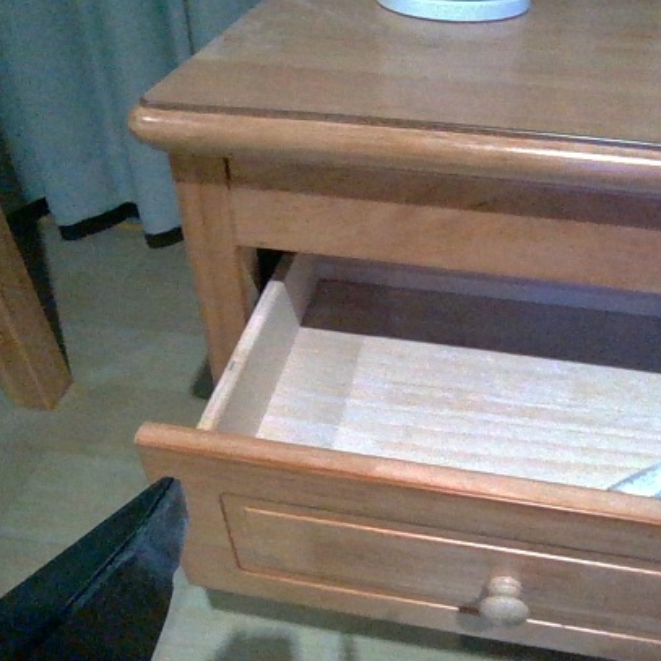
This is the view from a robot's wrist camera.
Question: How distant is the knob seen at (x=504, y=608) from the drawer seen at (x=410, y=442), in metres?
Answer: 0.161 metres or so.

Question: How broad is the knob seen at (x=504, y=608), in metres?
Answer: The knob seen at (x=504, y=608): about 0.022 metres.

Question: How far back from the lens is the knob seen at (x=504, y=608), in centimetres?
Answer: 32.8 centimetres or so.

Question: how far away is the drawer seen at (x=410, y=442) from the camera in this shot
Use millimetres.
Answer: Depth: 467 millimetres.

